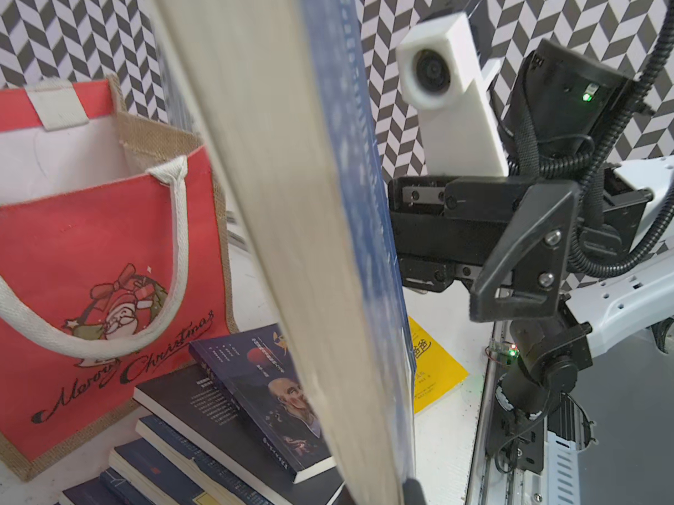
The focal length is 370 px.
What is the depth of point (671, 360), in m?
0.655
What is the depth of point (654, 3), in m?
0.484
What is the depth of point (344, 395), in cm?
6.3
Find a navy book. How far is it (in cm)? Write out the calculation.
Position in the image: (248, 364)
Opposite edges: (232, 334), (296, 482)
Span in pixels = sqrt((296 - 232)^2 + (482 - 334)^2) = 161 px
Real span ≈ 16.9 cm
Distance from the camera = focal length * real span / span in pixels = 370 * 16.9 / 161 = 38.8 cm
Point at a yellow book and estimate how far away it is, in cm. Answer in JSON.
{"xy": [440, 374], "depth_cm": 51.2}
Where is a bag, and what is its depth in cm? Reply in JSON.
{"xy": [37, 311], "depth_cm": 26.7}
